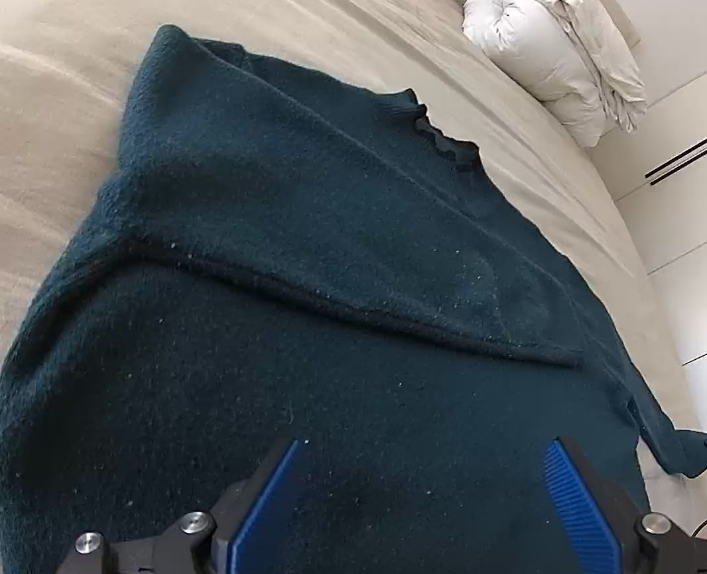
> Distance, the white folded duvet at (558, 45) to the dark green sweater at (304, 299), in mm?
1269 mm
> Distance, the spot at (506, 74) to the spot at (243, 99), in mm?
1211 mm
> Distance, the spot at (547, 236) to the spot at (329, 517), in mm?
459 mm
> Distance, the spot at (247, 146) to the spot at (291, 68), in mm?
97 mm
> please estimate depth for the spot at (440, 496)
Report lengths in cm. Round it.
16 cm
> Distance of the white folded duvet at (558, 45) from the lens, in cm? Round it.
97 cm
